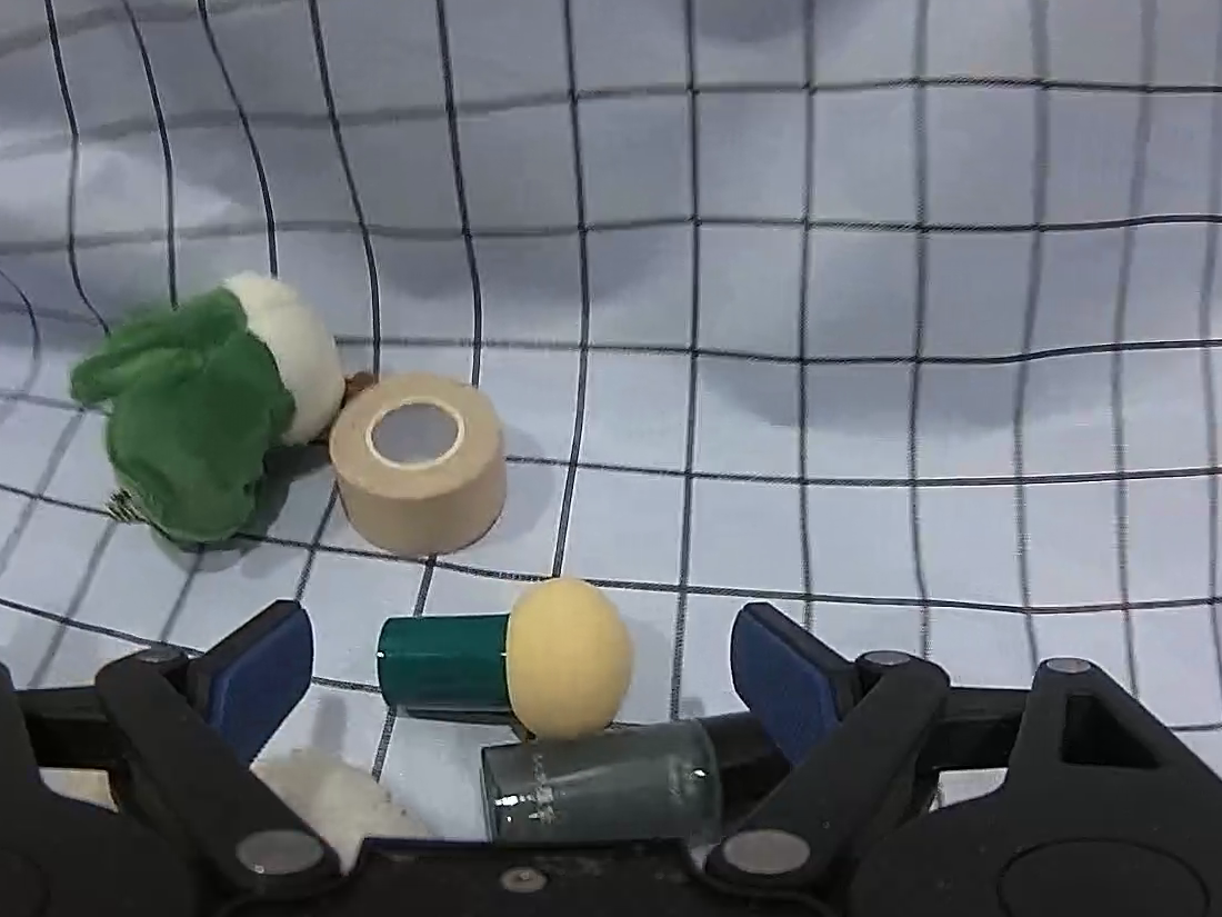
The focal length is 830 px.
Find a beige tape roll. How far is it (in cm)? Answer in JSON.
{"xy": [419, 476], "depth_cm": 20.9}
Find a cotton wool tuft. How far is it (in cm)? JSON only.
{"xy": [330, 793], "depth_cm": 17.1}
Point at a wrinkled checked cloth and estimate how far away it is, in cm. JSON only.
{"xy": [841, 126], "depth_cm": 19.3}
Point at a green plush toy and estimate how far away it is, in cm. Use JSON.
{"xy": [197, 426], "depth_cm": 18.6}
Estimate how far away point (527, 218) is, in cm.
21.8
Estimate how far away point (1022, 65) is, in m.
0.163
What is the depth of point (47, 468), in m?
0.238
